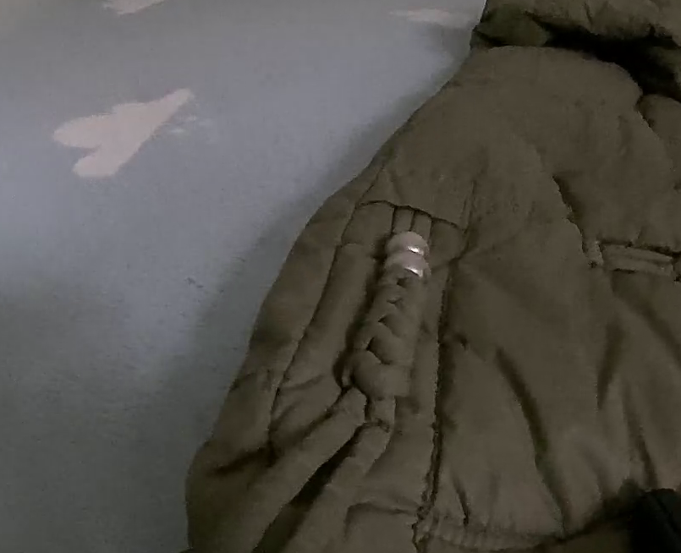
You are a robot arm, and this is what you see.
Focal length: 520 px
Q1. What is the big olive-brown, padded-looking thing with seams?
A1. A jacket.

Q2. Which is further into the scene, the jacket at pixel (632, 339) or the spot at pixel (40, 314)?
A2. The spot at pixel (40, 314).

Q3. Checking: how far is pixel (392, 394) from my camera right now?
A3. 108 millimeters.

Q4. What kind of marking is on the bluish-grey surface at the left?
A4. It has pale, heart-like shapes scattered on it.

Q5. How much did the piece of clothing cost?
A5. Can't tell from the photo.

